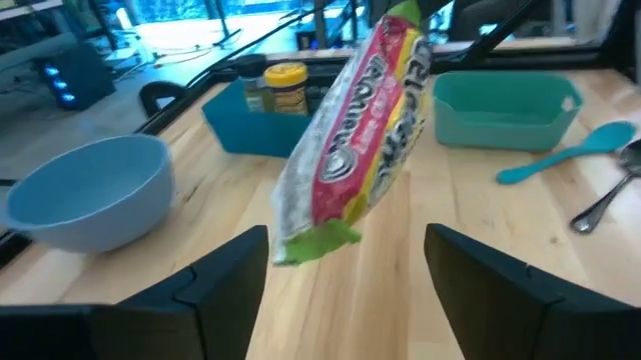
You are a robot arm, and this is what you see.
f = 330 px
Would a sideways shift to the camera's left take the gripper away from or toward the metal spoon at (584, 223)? Away from.
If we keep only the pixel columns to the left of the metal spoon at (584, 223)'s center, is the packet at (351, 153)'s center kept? Yes.
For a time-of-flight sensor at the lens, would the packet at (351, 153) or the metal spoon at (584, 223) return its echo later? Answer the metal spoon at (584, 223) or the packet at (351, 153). The metal spoon.
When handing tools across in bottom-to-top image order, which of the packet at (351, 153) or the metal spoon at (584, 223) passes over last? The packet.
